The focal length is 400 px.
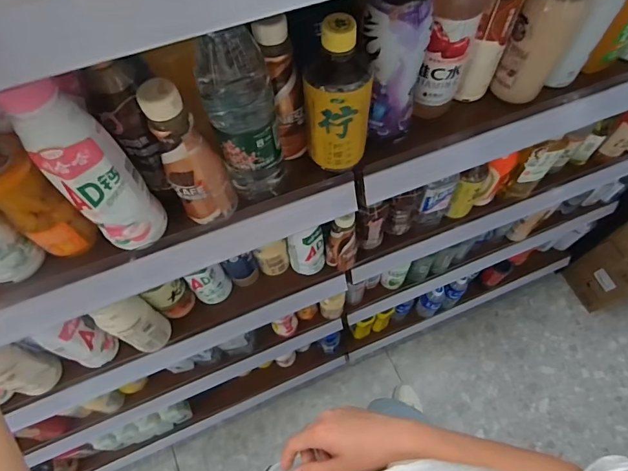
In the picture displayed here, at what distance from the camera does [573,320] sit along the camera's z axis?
1.508m

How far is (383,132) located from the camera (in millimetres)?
473

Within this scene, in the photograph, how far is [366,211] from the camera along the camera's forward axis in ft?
2.168

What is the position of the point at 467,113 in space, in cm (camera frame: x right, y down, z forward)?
(21.4, -16.8, 55.6)

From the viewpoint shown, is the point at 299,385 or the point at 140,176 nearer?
the point at 140,176

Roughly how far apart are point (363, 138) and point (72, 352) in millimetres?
537

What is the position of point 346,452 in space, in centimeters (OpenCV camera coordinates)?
(3.3, 22.0, 38.3)

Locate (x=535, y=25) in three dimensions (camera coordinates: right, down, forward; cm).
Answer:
(24.6, -23.1, 44.8)

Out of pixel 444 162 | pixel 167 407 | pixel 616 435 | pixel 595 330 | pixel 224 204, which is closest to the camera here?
pixel 224 204

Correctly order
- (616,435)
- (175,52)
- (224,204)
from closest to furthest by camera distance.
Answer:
(175,52) → (224,204) → (616,435)

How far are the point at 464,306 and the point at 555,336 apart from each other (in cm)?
35.6

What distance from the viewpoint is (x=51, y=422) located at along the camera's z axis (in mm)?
888

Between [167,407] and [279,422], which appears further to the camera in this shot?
[279,422]

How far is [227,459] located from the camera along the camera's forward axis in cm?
135.1

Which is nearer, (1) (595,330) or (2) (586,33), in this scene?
(2) (586,33)

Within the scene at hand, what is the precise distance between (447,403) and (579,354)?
0.544 meters

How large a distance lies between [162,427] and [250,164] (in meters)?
1.112

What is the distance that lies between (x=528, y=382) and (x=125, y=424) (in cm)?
135.2

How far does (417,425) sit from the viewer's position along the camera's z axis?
38.7 centimetres

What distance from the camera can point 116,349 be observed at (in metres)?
0.695

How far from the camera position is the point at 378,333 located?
1331mm

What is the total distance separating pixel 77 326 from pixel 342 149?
0.478m

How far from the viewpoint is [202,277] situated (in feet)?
2.121
